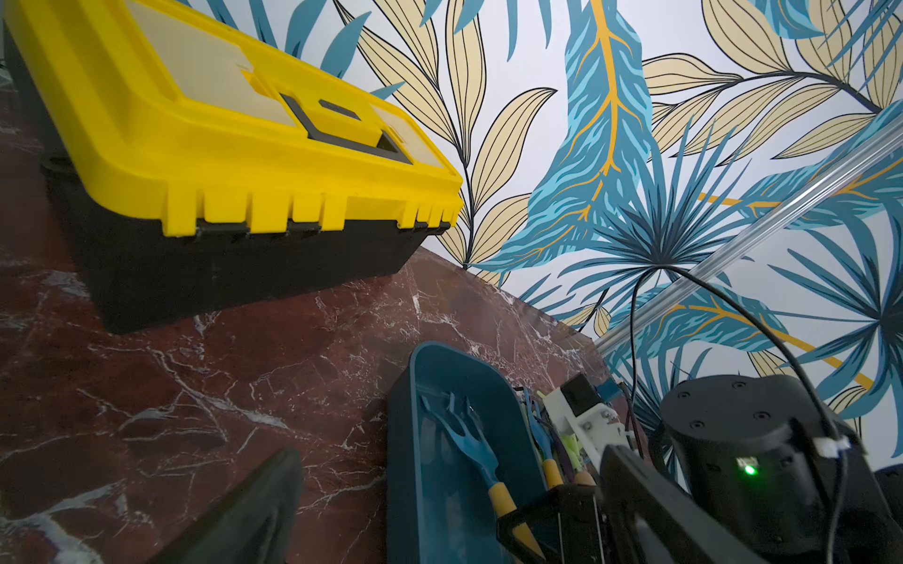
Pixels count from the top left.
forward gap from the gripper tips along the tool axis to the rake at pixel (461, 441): 7.3 inches
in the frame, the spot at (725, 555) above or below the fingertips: below
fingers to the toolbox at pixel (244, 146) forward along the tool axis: 5.4 inches
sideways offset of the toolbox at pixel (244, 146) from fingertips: 4.8 inches to the left
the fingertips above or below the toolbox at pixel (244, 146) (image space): below
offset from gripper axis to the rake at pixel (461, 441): 0.5 inches to the right / 9.1 inches down
